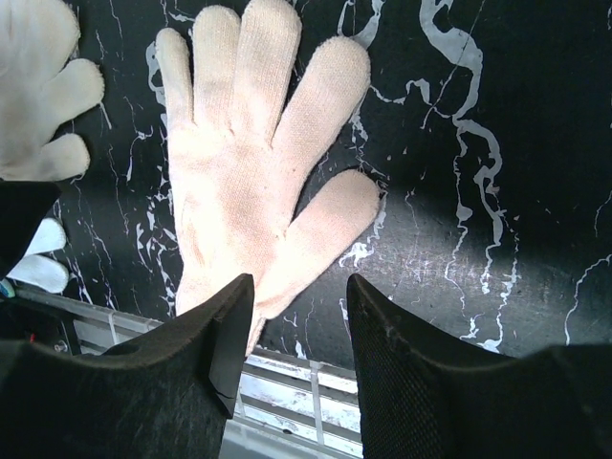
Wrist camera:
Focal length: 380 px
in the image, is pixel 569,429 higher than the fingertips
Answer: no
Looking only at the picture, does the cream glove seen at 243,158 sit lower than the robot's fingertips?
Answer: no
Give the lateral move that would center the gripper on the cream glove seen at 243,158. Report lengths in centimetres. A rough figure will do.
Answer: 3 cm to the left
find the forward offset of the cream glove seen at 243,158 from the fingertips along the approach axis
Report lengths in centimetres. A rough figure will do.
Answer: 9 cm
